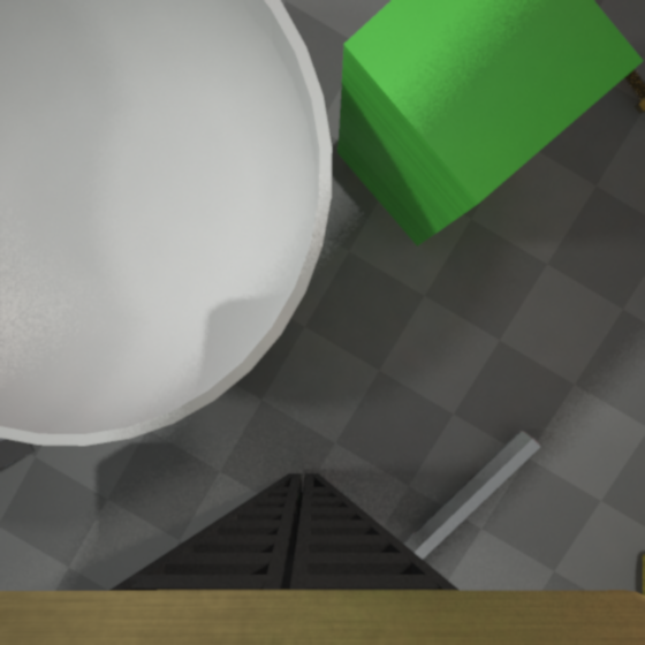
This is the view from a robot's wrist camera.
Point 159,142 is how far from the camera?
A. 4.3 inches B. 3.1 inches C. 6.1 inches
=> A. 4.3 inches
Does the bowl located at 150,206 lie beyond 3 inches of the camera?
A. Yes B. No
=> A. Yes
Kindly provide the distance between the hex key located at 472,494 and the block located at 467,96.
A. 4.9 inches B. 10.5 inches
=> A. 4.9 inches
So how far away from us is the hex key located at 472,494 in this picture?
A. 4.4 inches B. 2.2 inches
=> A. 4.4 inches
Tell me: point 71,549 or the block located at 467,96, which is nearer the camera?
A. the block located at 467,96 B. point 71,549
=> A. the block located at 467,96
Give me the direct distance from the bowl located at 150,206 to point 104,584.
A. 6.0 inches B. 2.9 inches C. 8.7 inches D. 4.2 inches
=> A. 6.0 inches
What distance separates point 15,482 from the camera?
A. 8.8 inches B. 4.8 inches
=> B. 4.8 inches
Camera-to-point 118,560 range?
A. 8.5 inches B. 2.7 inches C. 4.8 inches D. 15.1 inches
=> C. 4.8 inches
